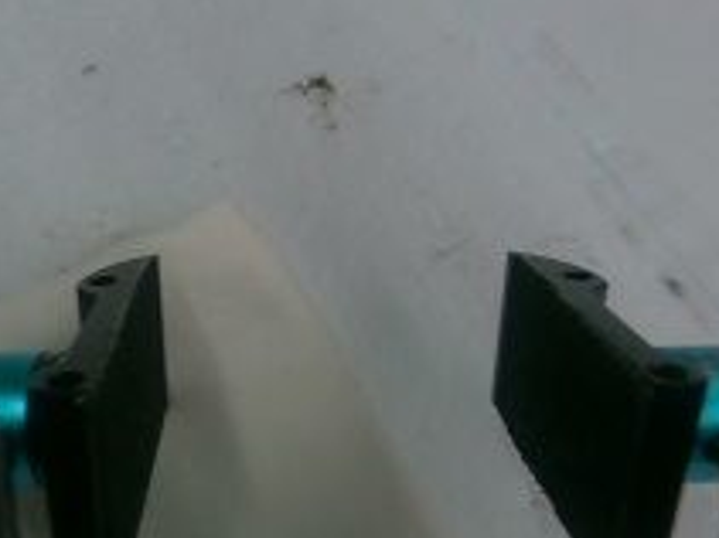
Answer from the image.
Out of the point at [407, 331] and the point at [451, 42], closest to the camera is the point at [407, 331].
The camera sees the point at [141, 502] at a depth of 81 millimeters.
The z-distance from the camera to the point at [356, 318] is 127 millimeters.
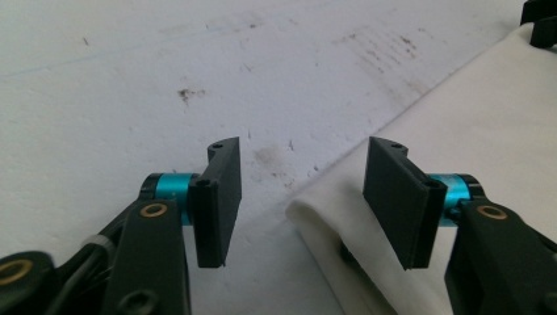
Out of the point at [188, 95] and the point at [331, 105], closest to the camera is the point at [188, 95].
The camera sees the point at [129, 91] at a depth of 135 millimeters.
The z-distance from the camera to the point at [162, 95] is 139 millimeters.
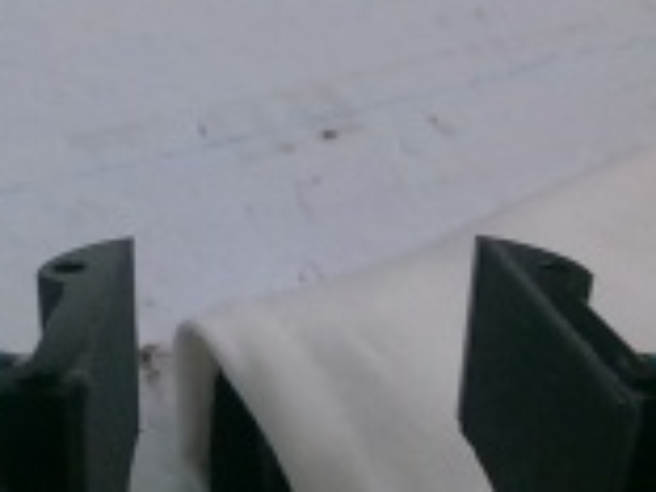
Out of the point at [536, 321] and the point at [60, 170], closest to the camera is the point at [536, 321].
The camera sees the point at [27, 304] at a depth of 146 millimeters.
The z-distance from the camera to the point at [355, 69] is 227 millimeters.
